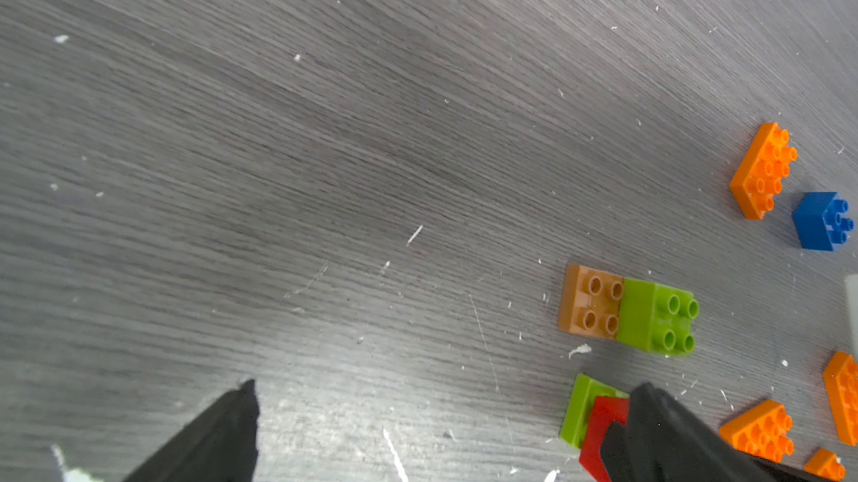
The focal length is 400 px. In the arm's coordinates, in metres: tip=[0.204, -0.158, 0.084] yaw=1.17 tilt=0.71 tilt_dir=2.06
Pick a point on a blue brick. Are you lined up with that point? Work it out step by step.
Blue brick: at (823, 224)
Where the gripper would land if it went straight down: (348, 335)
Offset right in the image ≈ 0.357 m
Offset up in the image ≈ 0.037 m
Image right, in the arm's axes = (cos(yaw), sin(yaw)) = (cos(1.17), sin(1.17)) = (0.390, 0.921)
Image up, in the arm's axes = (-sin(yaw), cos(yaw)) = (-0.921, 0.390)
Move = offset right · image right + offset up · image up = 0.357 · (0.390, 0.921) + 0.037 · (-0.921, 0.390) = (0.105, 0.343) m
New position = tip + move = (0.204, -0.158) + (0.105, 0.343) = (0.309, 0.185) m
Distance to move = √(0.105² + 0.343²) = 0.359 m
Lined up (within 0.02 m)? 0.359 ≥ 0.02, so no
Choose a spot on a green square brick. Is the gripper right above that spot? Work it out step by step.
Green square brick: at (659, 309)
Where the gripper would land if it went straight down: (348, 335)
Offset right in the image ≈ 0.147 m
Offset up in the image ≈ 0.001 m
Image right, in the arm's axes = (cos(yaw), sin(yaw)) = (cos(1.17), sin(1.17)) = (0.390, 0.921)
Image up, in the arm's axes = (-sin(yaw), cos(yaw)) = (-0.921, 0.390)
Move = offset right · image right + offset up · image up = 0.147 · (0.390, 0.921) + 0.001 · (-0.921, 0.390) = (0.056, 0.136) m
New position = tip + move = (0.204, -0.158) + (0.056, 0.136) = (0.260, -0.022) m
Distance to move = √(0.056² + 0.136²) = 0.147 m
Lined up (within 0.02 m)? 0.147 ≥ 0.02, so no
